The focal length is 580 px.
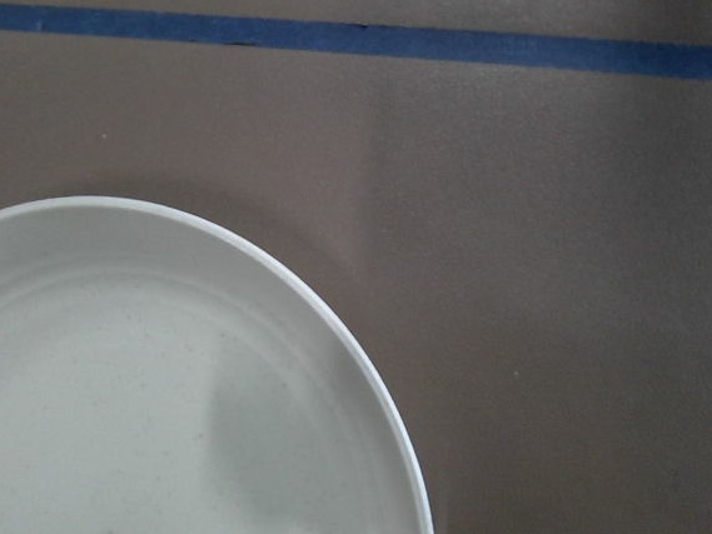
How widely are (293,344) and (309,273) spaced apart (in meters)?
0.024

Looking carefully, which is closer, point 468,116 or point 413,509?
point 413,509

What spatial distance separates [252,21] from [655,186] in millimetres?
136

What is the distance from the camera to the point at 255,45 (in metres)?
0.192

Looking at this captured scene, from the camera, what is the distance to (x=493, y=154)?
179mm

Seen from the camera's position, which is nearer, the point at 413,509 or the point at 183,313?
the point at 413,509

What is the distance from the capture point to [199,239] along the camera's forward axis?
0.174m

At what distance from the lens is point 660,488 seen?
0.534 ft

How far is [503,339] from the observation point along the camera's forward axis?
0.566 ft

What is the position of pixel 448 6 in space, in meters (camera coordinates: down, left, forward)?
(-0.082, -0.029, 0.184)

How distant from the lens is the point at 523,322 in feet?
0.566

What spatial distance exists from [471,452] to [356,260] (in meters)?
0.067

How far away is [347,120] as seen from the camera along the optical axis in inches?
7.33

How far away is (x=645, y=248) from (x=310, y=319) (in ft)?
0.325

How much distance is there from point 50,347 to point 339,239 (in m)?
0.103

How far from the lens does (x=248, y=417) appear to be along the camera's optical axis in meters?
0.177

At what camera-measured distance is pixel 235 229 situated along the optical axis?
0.616 ft

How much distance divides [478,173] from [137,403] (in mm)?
130

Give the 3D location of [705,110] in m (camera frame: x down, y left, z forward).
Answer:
(-0.046, -0.102, 0.172)

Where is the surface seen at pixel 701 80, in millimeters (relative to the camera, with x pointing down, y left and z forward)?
(-55, -101, 173)
